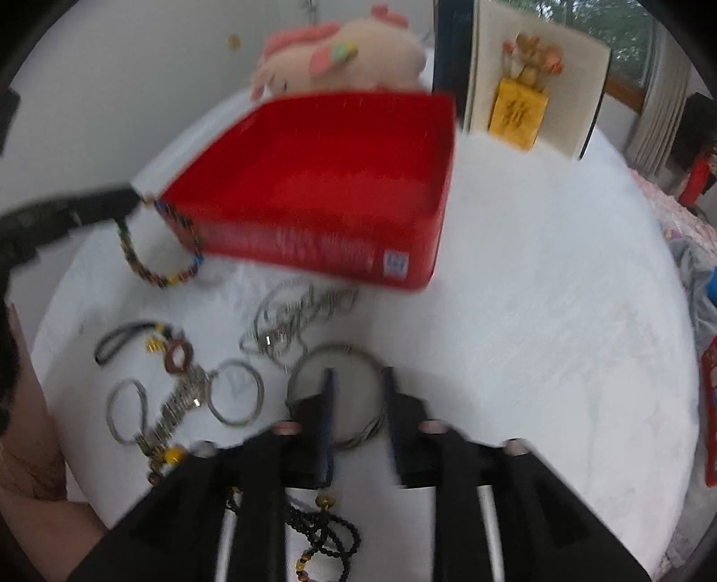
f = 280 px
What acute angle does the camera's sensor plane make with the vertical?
58 degrees
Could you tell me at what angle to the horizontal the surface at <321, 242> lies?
89 degrees
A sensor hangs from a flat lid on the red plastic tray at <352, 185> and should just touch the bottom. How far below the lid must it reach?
6.5 cm
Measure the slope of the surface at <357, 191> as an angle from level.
0 degrees
